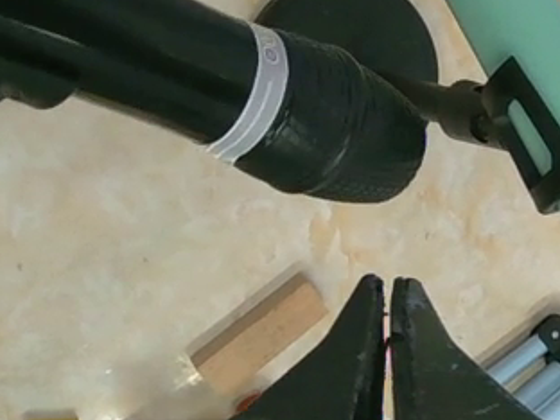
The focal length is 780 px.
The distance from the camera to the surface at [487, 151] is 465 millimetres.
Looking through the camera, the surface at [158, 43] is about 182 millimetres away.
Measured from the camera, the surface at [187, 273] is 419 millimetres away.
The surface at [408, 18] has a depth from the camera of 417 millimetres.
